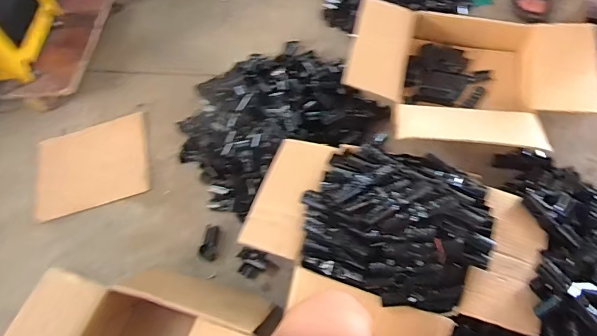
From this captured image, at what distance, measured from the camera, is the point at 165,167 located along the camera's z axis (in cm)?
106.7

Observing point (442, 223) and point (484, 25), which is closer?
point (442, 223)

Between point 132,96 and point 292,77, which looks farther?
point 132,96

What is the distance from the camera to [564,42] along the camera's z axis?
90.7 cm

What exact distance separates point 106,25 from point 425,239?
118.6 centimetres

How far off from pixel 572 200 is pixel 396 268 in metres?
0.419

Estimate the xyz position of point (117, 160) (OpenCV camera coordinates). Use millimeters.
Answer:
(-487, -21, 1102)

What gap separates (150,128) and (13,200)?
446mm

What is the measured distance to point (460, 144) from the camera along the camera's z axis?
950 mm

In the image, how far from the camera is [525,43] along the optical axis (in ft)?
3.173

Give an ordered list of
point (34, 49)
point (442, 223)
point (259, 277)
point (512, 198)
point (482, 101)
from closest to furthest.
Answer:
point (442, 223)
point (512, 198)
point (259, 277)
point (482, 101)
point (34, 49)

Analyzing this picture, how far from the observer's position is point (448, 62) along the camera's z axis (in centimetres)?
104.2

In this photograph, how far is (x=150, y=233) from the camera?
987 mm

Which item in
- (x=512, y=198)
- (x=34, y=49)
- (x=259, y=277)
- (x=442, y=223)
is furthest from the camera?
(x=34, y=49)

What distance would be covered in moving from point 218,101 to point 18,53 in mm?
576

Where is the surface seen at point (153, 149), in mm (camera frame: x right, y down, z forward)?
(-391, -50, 1101)

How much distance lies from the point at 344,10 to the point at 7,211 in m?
1.135

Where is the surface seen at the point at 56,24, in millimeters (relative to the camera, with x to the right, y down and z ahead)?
(-748, -447, 1283)

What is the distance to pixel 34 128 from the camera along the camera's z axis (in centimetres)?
121.8

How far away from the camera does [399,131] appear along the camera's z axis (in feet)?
2.681

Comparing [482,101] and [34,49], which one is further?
[34,49]

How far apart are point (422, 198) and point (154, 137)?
2.534 feet

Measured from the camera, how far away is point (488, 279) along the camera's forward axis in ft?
2.288
